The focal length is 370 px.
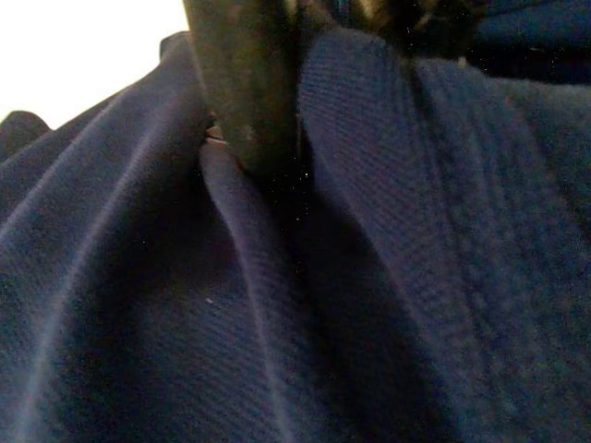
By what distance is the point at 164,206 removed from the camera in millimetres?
71

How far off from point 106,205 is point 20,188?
0.04 m

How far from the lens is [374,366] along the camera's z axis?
56 millimetres

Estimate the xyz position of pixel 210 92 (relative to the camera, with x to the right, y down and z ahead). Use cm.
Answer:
(-1.5, -2.4, 6.5)

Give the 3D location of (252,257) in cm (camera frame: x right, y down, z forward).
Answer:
(-0.7, 0.5, 6.3)

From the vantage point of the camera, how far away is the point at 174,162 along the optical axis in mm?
74

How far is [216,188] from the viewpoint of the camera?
0.07 meters

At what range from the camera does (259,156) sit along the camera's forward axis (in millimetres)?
72

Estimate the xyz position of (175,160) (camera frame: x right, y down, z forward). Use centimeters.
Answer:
(-2.4, -1.4, 7.5)

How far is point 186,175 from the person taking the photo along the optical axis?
0.08 meters

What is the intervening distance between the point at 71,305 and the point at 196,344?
21 millimetres

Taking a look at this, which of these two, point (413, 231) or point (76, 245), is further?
point (76, 245)

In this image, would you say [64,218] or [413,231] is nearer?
[413,231]

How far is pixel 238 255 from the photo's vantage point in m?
0.07

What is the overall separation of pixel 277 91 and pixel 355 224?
0.03m

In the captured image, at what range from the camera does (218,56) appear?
0.06 metres

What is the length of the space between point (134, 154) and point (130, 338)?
38mm

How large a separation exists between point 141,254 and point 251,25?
0.04m

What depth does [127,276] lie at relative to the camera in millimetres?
64

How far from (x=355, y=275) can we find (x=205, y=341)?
27 millimetres
